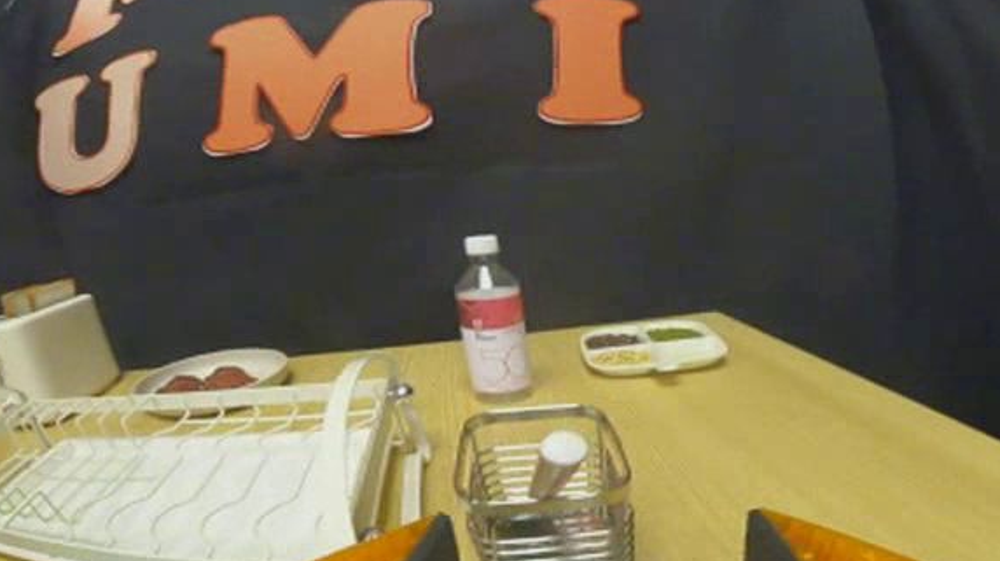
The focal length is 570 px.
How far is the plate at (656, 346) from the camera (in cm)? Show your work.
Physical size ≈ 15.9 cm
Opposite edges: (581, 353), (722, 341)
Size in the image = √((722 - 581)² + (353 - 341)²) = 142 px
Depth = focal length × physical size / size in the image = 570 × 15.9 / 142 = 63.8 cm
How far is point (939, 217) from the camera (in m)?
0.752
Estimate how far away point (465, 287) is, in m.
0.516
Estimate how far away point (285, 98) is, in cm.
66.8
